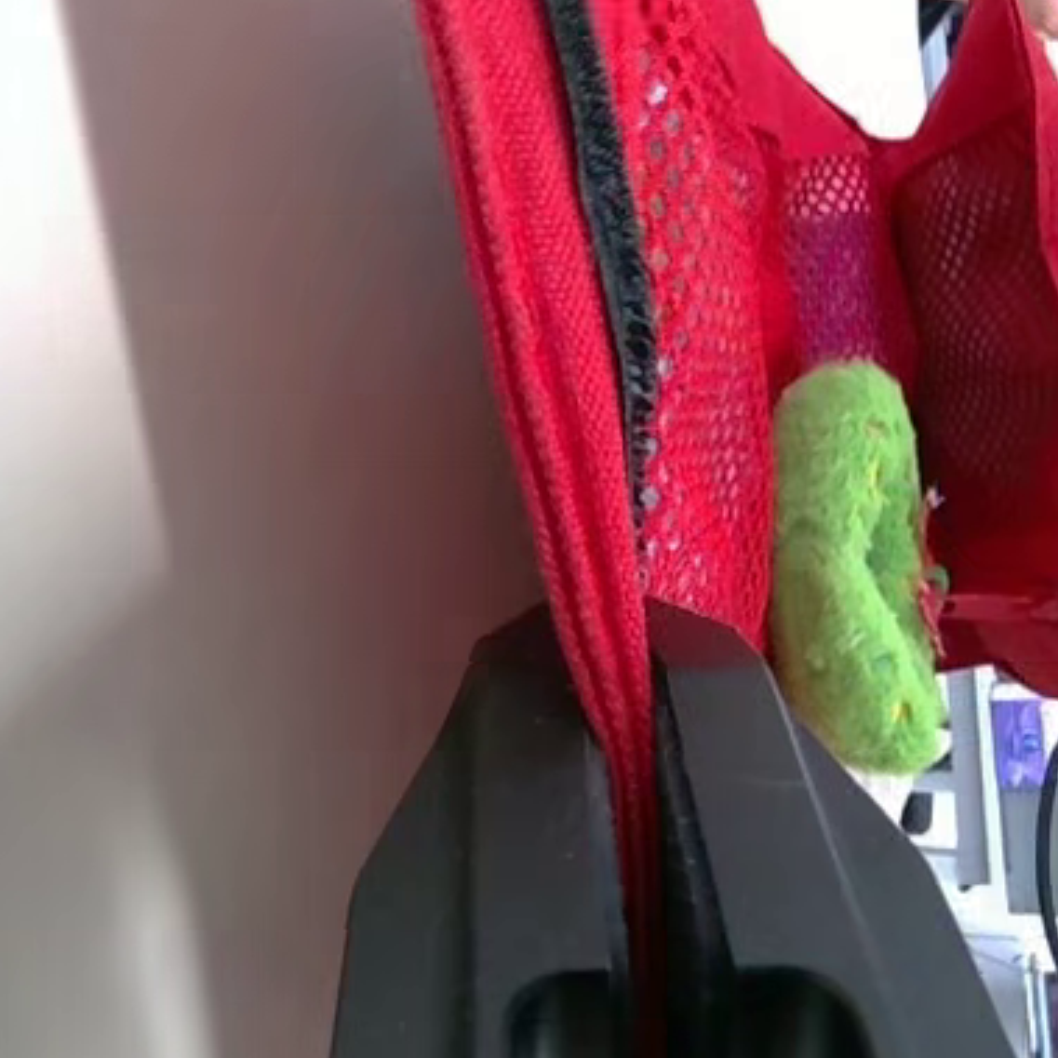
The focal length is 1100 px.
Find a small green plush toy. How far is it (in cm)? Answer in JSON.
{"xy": [852, 637], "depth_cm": 18.9}
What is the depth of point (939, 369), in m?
0.25
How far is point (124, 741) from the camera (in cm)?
8.4
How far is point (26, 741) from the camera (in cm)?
7.8
